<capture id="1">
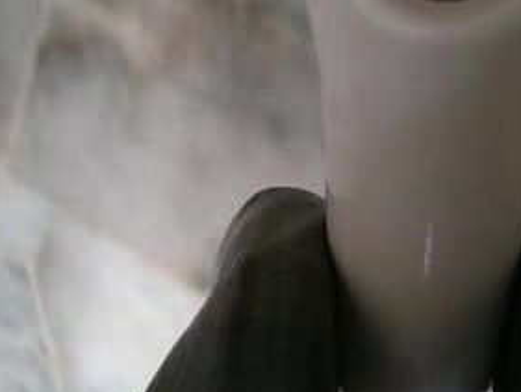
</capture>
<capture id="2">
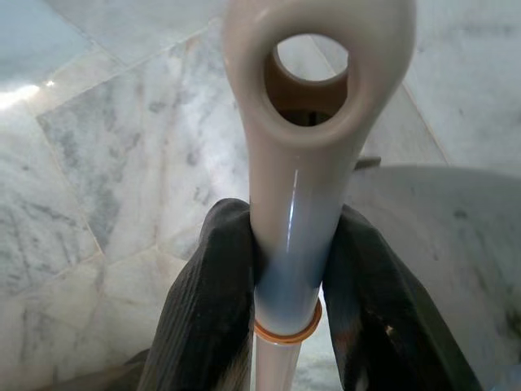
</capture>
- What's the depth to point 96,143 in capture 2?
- approx. 0.658m
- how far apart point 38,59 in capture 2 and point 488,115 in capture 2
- approx. 0.847m
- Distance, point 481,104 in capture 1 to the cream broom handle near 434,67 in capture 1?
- approx. 0.005m
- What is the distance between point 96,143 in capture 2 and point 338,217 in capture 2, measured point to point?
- approx. 0.688m
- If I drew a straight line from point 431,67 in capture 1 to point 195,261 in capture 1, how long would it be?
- approx. 0.586m
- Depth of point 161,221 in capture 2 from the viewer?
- approx. 0.662m
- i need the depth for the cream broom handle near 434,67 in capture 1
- approx. 0.059m
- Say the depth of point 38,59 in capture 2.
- approx. 0.651m
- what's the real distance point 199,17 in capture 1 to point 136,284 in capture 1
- approx. 0.225m
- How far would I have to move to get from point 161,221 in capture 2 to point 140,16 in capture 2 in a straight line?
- approx. 0.395m
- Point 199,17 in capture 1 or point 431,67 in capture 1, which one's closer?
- point 431,67 in capture 1
